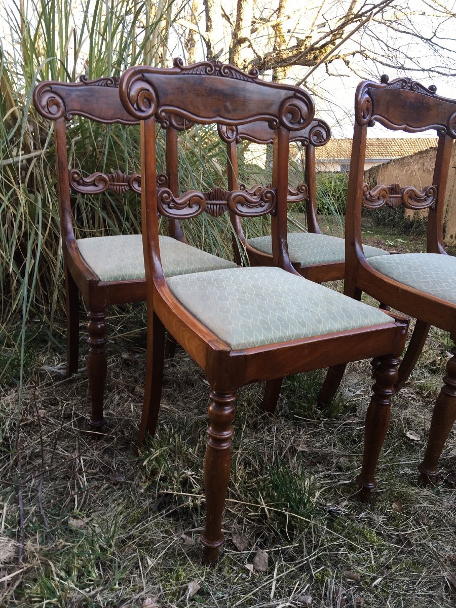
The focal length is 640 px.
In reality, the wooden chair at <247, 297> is 0.6 m wide.
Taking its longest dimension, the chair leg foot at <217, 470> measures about 0.3 m.
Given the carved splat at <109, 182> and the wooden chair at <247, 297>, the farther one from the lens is the carved splat.
